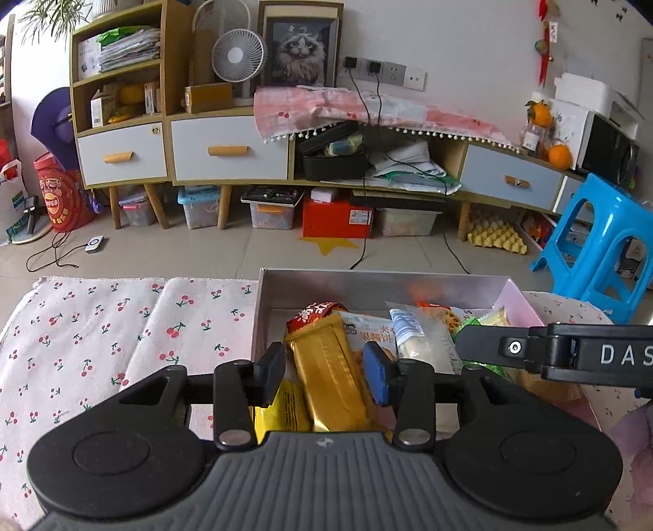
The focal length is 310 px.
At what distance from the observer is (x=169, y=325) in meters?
0.236

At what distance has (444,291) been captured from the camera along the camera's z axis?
0.273 meters

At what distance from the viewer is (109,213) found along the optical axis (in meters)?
0.986

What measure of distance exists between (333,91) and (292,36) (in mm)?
286

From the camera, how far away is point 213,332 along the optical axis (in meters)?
0.238

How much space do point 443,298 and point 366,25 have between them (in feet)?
3.367

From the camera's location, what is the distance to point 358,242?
974 millimetres

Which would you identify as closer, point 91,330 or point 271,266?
point 91,330

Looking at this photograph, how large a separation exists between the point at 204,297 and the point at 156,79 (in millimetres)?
961

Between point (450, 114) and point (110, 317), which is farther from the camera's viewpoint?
point (450, 114)

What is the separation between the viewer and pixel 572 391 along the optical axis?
0.488ft

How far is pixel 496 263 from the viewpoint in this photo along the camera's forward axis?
963 millimetres

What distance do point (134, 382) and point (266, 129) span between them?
746 mm

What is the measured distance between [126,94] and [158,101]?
0.150m

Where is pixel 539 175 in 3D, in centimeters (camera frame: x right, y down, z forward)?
(77.6, -36.5, 84.6)

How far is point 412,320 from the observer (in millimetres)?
208

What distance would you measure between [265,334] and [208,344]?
0.165 feet

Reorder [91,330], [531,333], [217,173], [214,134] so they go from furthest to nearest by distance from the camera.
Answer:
[217,173] > [214,134] > [91,330] > [531,333]

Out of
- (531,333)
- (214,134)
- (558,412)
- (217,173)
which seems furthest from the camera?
(217,173)

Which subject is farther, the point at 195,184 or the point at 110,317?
the point at 195,184

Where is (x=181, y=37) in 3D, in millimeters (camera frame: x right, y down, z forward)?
(-436, -732, 633)

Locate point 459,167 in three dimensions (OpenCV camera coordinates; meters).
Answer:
(0.432, -0.350, 0.854)

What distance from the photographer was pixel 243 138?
0.776 meters
